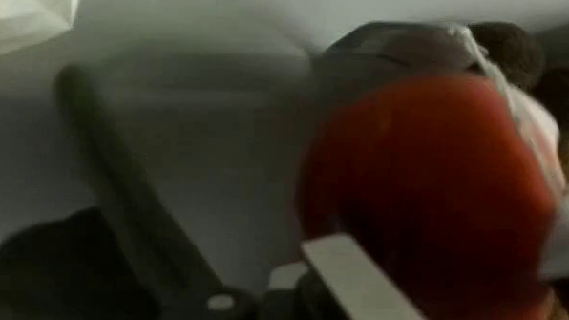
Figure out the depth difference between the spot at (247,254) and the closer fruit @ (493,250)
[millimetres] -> Looks like 122mm.
